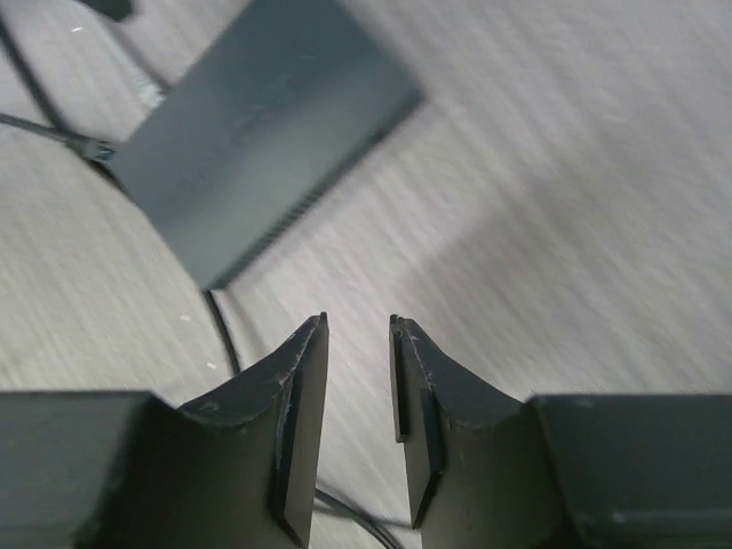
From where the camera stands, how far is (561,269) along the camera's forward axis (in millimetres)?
228

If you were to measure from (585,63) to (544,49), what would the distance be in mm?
21

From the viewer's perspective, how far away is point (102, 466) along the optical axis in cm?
3.2

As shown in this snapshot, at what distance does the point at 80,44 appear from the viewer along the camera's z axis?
0.292m

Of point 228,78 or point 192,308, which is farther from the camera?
point 192,308

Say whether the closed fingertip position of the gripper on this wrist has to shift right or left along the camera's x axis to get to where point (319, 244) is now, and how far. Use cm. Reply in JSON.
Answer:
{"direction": "left", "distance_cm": 2.5}

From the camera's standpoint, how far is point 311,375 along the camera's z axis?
0.104m

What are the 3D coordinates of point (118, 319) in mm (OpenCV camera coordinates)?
(-166, 30, 295)

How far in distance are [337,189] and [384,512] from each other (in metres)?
0.188

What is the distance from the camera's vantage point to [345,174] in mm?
251

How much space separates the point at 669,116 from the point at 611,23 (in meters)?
0.054

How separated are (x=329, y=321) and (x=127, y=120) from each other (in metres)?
0.185

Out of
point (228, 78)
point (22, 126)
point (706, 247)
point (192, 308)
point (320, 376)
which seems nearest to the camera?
point (320, 376)

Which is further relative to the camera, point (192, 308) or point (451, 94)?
point (192, 308)

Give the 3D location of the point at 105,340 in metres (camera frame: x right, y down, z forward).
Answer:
(-0.176, 0.045, 0.299)

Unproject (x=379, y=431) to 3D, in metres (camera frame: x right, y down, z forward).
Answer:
(0.006, 0.090, 0.255)

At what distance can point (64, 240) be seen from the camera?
0.303 metres

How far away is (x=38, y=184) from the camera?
306 mm

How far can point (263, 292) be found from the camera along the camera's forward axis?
0.882ft

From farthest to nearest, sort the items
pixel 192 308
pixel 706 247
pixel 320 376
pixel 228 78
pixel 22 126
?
pixel 22 126, pixel 192 308, pixel 228 78, pixel 706 247, pixel 320 376

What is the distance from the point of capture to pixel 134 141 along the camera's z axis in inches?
10.01

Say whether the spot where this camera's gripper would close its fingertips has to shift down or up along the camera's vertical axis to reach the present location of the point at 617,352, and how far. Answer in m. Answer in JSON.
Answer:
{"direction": "down", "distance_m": 0.022}

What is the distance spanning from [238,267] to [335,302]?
0.191ft

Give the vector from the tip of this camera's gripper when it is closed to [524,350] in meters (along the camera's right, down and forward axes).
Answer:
(0.085, 0.022, 0.085)

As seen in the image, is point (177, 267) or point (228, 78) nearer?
point (228, 78)

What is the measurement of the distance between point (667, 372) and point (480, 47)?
0.621 ft

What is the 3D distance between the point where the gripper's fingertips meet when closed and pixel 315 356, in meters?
0.040
